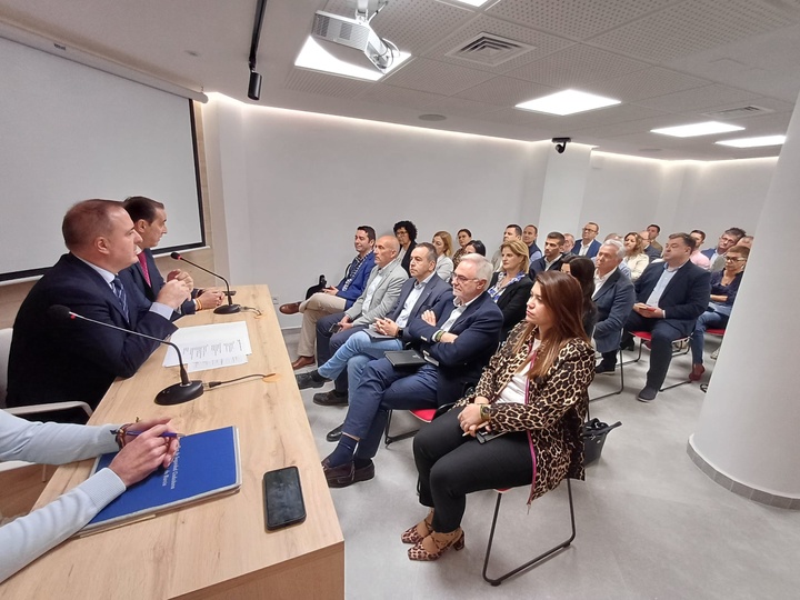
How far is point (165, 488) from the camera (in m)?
0.82
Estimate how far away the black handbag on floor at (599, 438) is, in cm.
207.0
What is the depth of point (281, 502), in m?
0.79
